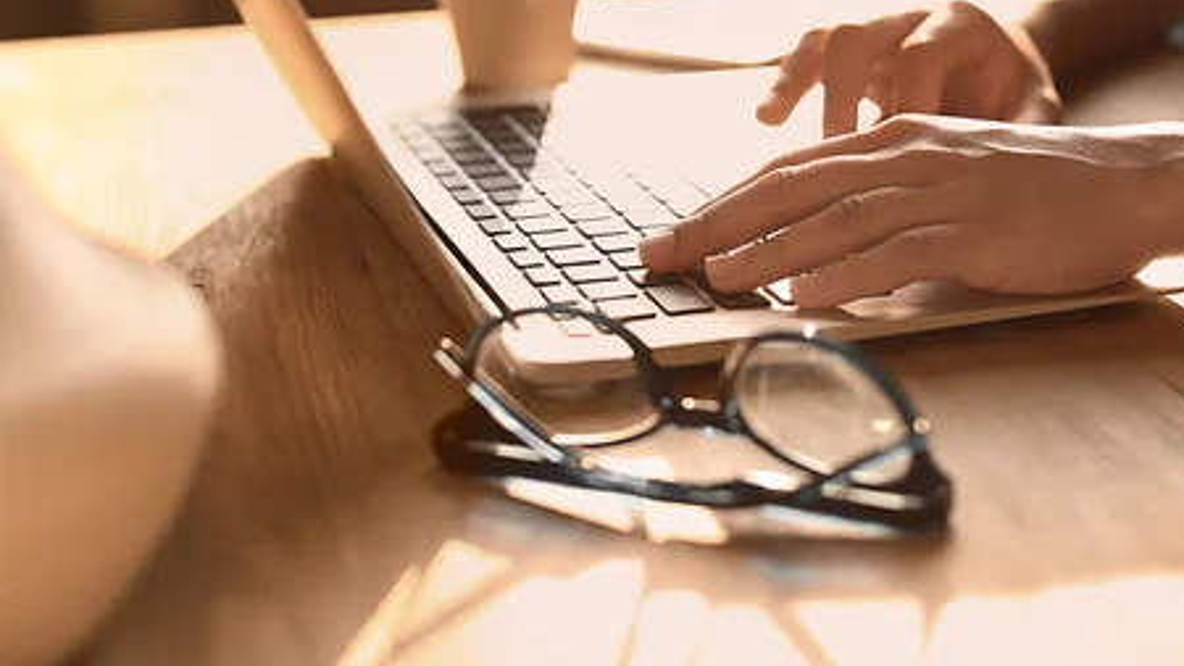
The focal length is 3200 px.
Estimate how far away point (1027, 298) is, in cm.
101.6
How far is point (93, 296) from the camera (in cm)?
79.6
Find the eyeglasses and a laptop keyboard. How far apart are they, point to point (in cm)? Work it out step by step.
Eyeglasses: at (756, 401), depth: about 90.6 cm
Laptop keyboard: at (564, 219), depth: about 107.0 cm
Gap across the image: about 8.1 cm
Depth gap = 107.0 - 90.6 = 16.4 cm
Distance = sqrt(gap across the image^2 + depth gap^2) = sqrt(8.1^2 + 16.4^2) = 18.3 cm
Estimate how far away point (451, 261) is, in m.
1.017
